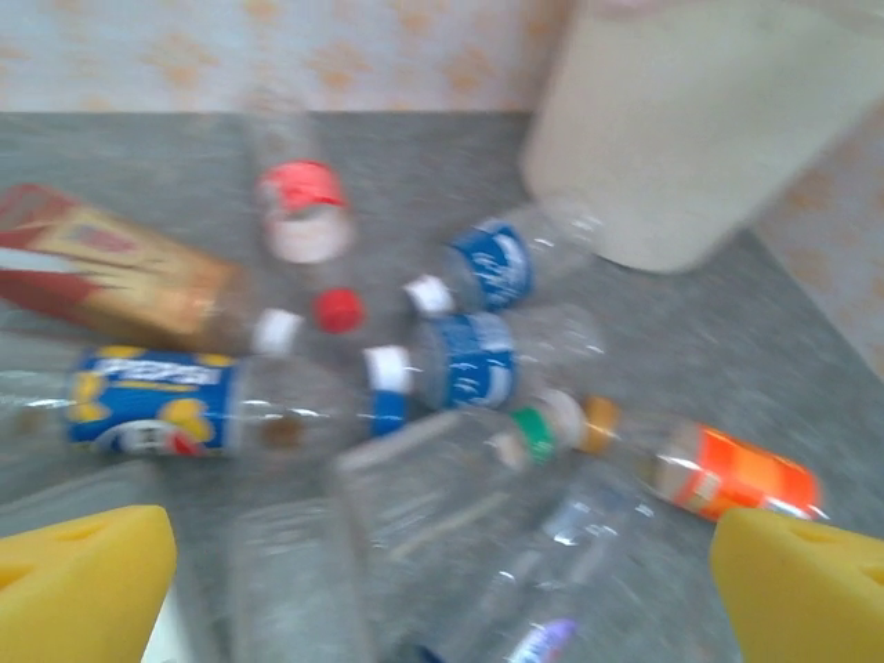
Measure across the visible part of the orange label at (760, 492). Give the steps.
Real size ≈ 7.5 cm
Edge pixels: (696, 467), (816, 515)
Size in pixels = √((816 − 696)² + (515 − 467)²) = 129 px
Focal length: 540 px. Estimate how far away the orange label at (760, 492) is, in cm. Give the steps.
Distance = focal length × real size ÷ size in pixels = 540 × 7.5 ÷ 129 = 31.4 cm
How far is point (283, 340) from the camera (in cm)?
33.6
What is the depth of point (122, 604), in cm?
8.0
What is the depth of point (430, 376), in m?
0.337
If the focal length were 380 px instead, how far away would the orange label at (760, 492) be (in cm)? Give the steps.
Distance = focal length × real size ÷ size in pixels = 380 × 7.5 ÷ 129 = 22.1 cm
